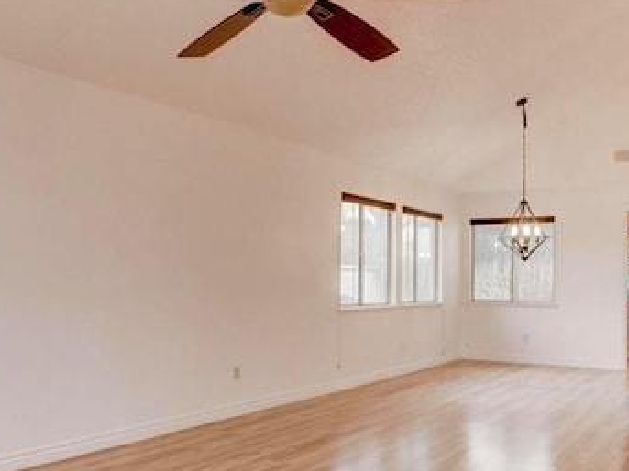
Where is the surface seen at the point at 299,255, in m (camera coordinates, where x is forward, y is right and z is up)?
(6.40, -0.15, -0.21)

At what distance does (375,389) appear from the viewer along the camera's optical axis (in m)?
7.07

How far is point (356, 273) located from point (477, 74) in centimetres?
265

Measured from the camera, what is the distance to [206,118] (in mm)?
5365

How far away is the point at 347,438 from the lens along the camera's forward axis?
189 inches

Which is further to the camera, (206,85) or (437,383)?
(437,383)

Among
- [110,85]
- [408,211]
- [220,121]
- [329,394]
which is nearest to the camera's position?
[110,85]

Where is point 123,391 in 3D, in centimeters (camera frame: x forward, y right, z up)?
(459, -140, -114)

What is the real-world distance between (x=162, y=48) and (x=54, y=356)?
2143mm

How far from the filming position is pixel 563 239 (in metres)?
9.08

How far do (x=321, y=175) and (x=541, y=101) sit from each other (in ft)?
8.55

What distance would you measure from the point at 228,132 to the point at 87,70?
151cm

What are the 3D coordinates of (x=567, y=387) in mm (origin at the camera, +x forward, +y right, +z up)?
(7253, 2870, -1738)

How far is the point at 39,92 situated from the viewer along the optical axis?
4.17 metres

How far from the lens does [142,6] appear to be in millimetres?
3798

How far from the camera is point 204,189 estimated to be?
5.33m

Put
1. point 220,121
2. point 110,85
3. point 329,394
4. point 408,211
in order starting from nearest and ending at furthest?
point 110,85
point 220,121
point 329,394
point 408,211

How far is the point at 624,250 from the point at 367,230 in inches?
141

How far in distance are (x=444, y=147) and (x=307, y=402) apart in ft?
11.7

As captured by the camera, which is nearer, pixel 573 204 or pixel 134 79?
pixel 134 79

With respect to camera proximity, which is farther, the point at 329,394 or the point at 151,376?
the point at 329,394

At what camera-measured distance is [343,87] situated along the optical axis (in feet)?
18.1

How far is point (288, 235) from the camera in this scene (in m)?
6.27
